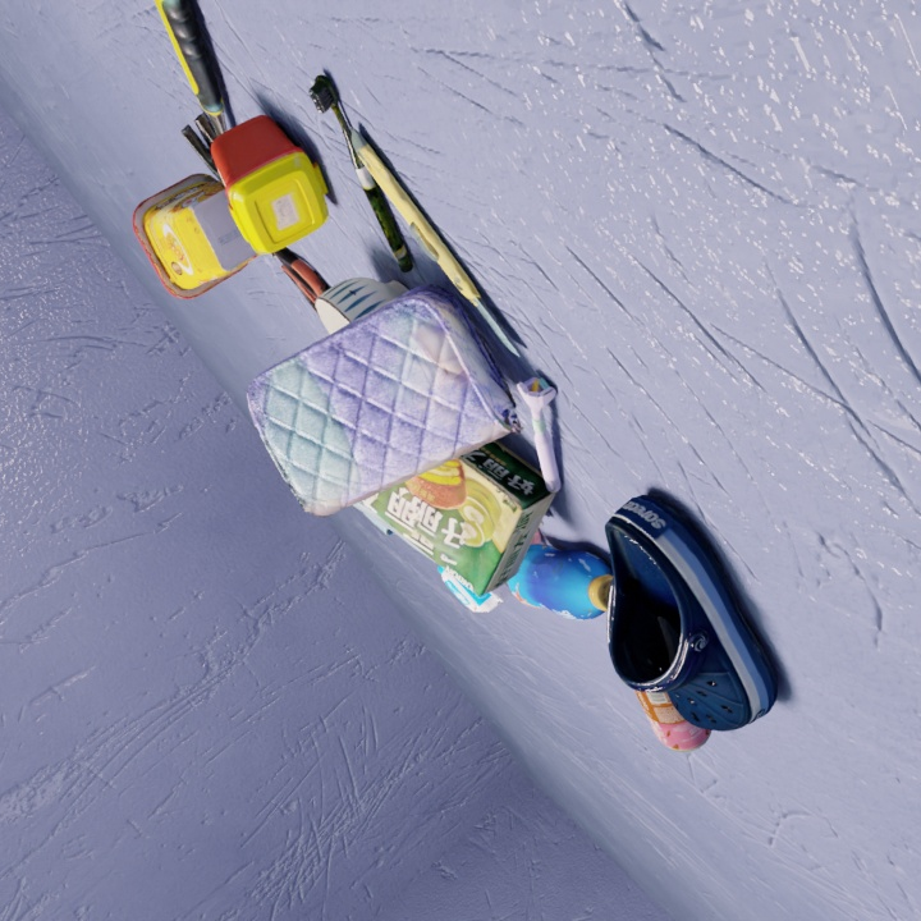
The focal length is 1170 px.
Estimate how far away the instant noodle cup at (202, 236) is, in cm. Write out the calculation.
Edge pixels: (166, 187), (218, 284)
True span across the view ≈ 11.6 cm
Apparent span = √((218 − 166)² + (284 − 187)²) = 110 px
Distance from the camera = focal length × true span / apparent span = 1170 × 11.6 / 110 = 123.4 cm
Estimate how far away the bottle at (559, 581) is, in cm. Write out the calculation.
Edge pixels: (508, 581), (607, 599)
True span across the view ≈ 9.6 cm
Apparent span = √((607 − 508)² + (599 − 581)²) = 101 px
Distance from the camera = focal length × true span / apparent span = 1170 × 9.6 / 101 = 111.2 cm
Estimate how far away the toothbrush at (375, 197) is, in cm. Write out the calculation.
Edge pixels: (317, 77), (413, 269)
True span across the view ≈ 15.8 cm
Apparent span = √((413 − 317)² + (269 − 77)²) = 215 px
Distance from the camera = focal length × true span / apparent span = 1170 × 15.8 / 215 = 86.0 cm
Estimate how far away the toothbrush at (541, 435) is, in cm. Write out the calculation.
Edge pixels: (531, 378), (560, 490)
True span across the view ≈ 9.3 cm
Apparent span = √((560 − 531)² + (490 − 378)²) = 116 px
Distance from the camera = focal length × true span / apparent span = 1170 × 9.3 / 116 = 93.8 cm
